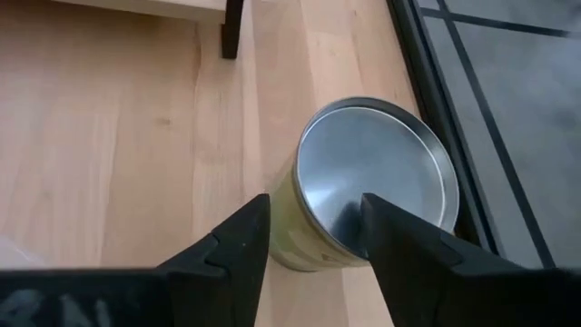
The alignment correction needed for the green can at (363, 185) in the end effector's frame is 17mm to the right and 8mm up.
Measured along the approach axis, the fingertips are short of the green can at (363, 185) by 7mm.
